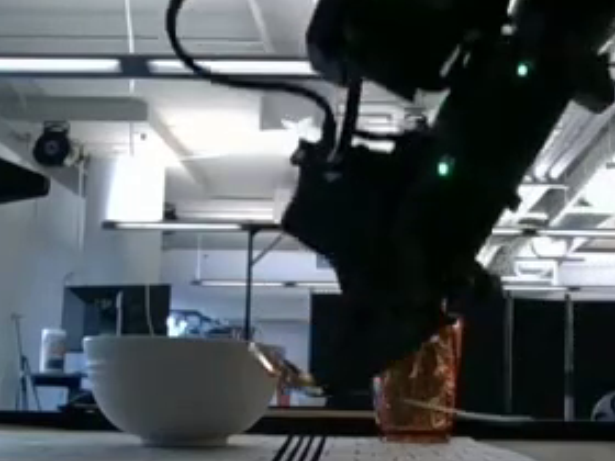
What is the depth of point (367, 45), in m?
0.36
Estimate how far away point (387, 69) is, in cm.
36.2
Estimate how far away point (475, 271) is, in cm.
39.5
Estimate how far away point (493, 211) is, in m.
0.37
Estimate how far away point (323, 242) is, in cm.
30.9
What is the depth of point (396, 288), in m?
0.31
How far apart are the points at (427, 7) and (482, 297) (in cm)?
16.4
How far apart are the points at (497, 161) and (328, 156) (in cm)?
8.6
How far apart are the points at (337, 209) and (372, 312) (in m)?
0.09
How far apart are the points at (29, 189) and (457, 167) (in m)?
0.25
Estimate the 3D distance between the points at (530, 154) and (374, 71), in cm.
9.1
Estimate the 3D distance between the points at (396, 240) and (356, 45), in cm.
12.4
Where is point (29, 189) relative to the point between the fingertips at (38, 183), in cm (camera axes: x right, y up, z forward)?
-0.2, -0.5, -0.7
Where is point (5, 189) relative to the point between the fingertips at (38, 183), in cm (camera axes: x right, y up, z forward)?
-1.3, -0.6, -1.2
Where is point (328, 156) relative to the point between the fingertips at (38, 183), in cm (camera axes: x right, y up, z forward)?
17.3, 0.3, -5.0
